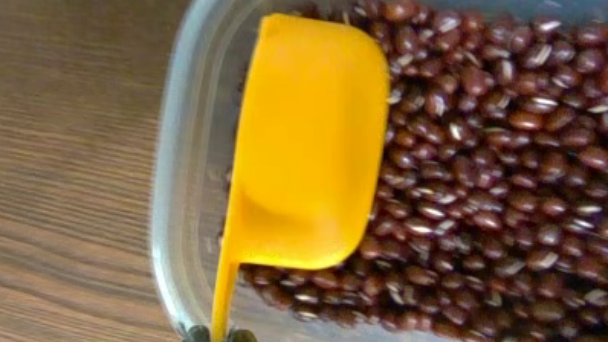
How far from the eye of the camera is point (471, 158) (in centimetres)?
14.6

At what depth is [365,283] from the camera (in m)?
0.154

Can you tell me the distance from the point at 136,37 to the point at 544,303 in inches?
6.58

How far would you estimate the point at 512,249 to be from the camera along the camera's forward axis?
0.155 m

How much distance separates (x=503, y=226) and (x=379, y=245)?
35 mm

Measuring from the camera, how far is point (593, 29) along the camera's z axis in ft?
0.470

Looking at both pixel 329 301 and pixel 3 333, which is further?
pixel 3 333

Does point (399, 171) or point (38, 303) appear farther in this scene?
point (38, 303)

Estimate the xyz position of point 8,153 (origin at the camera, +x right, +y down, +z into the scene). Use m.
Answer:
(-0.124, -0.007, 0.191)

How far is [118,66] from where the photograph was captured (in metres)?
0.191

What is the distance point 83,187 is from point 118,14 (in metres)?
0.072

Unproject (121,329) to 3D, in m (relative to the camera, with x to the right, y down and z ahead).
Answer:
(-0.073, 0.064, 0.190)

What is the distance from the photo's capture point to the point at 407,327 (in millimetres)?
156

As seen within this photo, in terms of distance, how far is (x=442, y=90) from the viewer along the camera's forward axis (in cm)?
14.3

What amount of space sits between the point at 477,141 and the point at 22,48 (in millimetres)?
176

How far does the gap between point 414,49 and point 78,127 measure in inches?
5.18

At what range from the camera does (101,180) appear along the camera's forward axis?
191 millimetres

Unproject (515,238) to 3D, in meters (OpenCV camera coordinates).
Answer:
(0.059, 0.019, 0.152)

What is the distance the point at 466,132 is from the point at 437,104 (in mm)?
11

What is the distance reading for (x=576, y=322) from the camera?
15.2 cm

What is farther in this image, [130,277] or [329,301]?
[130,277]
